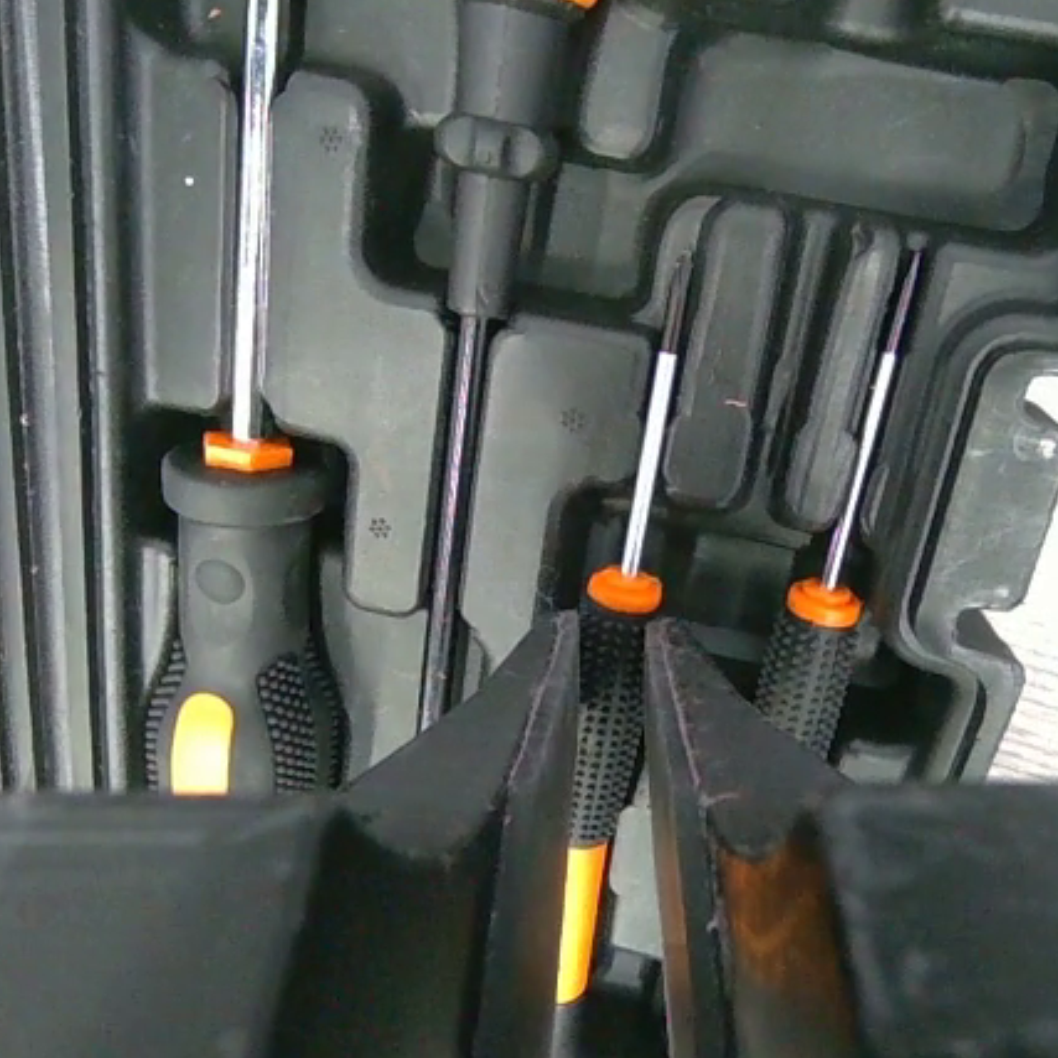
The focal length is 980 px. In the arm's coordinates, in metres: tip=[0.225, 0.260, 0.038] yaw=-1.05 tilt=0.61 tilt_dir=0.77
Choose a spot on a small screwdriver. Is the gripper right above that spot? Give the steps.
Small screwdriver: at (620, 652)
Spot straight below the gripper: (609, 635)
Gap right in the picture ≈ 0.003 m
Gap up in the picture ≈ -0.001 m
Picture right, in the arm's axes = (cos(yaw), sin(yaw)) = (cos(-1.05), sin(-1.05)) = (0.498, -0.867)
Picture up, in the arm's axes = (-sin(yaw), cos(yaw)) = (0.867, 0.498)
Move = gap right · picture right + gap up · picture up = 0.003 · (0.498, -0.867) + (-0.001) · (0.867, 0.498) = (0.001, -0.003) m
New position = tip + move = (0.225, 0.260) + (0.001, -0.003) = (0.226, 0.257) m
Length of the move = √(0.001² + (-0.003)²) = 0.003 m
Lined up (within 0.02 m)? 0.003 < 0.02, so yes
